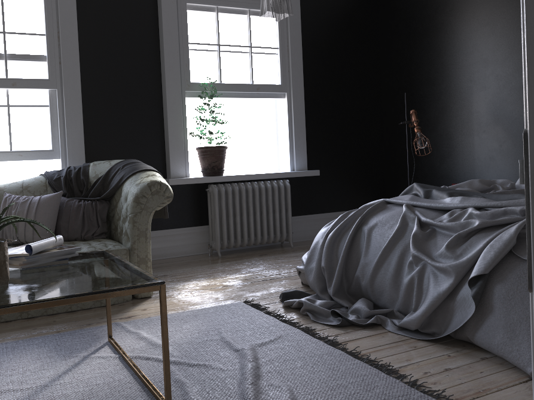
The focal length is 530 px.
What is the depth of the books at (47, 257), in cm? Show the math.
Endpoints: (9, 262), (77, 252)
Actual size: about 36.2 cm
Size in pixels = sqrt((77 - 9)^2 + (262 - 252)^2) = 69 px
Depth = focal length * actual size / size in pixels = 530 * 36.2 / 69 = 278.1 cm
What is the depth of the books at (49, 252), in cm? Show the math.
Endpoints: (9, 254), (80, 249)
Actual size: about 37.4 cm
Size in pixels = sqrt((80 - 9)^2 + (254 - 249)^2) = 71 px
Depth = focal length * actual size / size in pixels = 530 * 37.4 / 71 = 279.2 cm
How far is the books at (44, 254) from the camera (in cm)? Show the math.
Endpoints: (8, 257), (79, 250)
Actual size: about 37.3 cm
Size in pixels = sqrt((79 - 8)^2 + (257 - 250)^2) = 71 px
Depth = focal length * actual size / size in pixels = 530 * 37.3 / 71 = 278.4 cm
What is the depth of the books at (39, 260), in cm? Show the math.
Endpoints: (8, 262), (77, 255)
Actual size: about 36.0 cm
Size in pixels = sqrt((77 - 8)^2 + (262 - 255)^2) = 69 px
Depth = focal length * actual size / size in pixels = 530 * 36.0 / 69 = 276.5 cm
